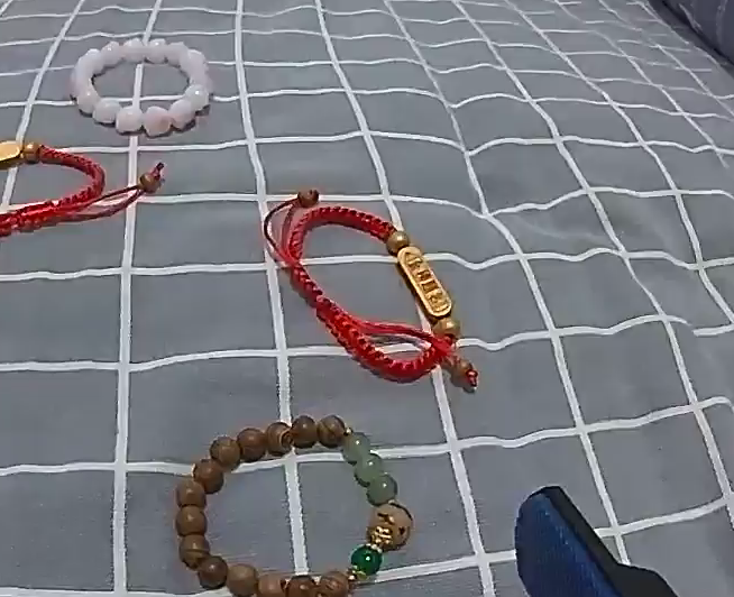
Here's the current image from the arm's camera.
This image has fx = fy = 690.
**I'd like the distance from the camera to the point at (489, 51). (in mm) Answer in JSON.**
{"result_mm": 385}

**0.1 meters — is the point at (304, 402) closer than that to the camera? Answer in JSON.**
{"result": false}

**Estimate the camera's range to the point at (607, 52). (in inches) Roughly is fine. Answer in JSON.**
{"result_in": 16}

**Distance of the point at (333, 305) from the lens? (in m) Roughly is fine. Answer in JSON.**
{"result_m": 0.23}

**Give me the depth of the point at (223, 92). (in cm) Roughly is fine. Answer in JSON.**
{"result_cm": 31}

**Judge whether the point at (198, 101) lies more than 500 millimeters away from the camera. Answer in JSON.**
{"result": false}

